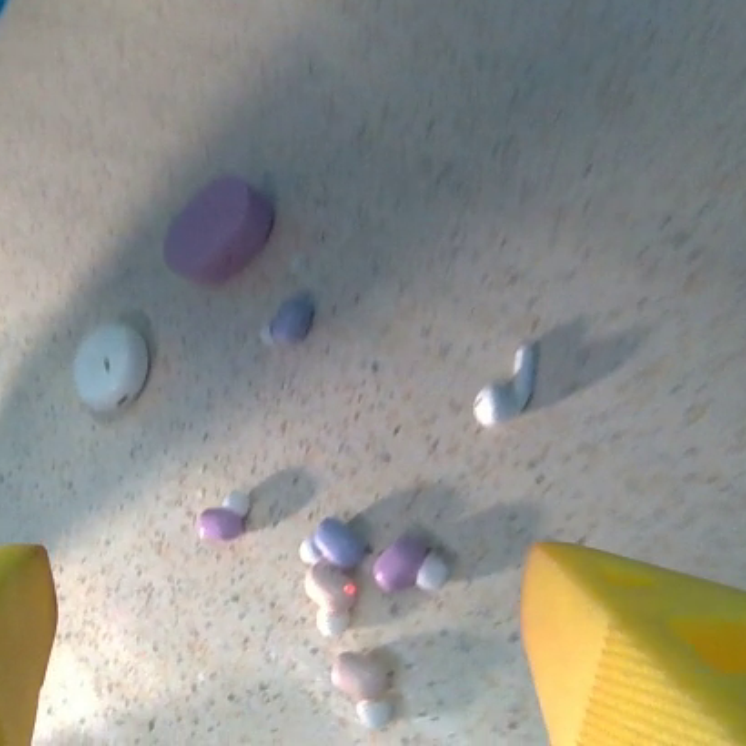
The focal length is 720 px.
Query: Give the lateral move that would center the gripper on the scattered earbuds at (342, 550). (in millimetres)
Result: About 24 mm to the right.
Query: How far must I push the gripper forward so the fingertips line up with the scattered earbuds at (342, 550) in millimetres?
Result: 140 mm from the fingertips.
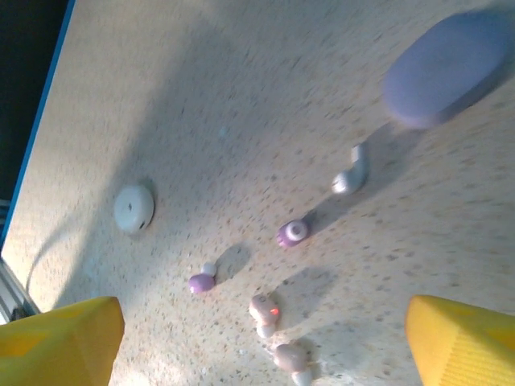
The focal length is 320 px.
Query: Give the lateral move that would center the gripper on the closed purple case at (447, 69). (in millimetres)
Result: About 89 mm to the right.
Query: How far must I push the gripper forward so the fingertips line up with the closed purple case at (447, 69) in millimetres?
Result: 94 mm from the fingertips.
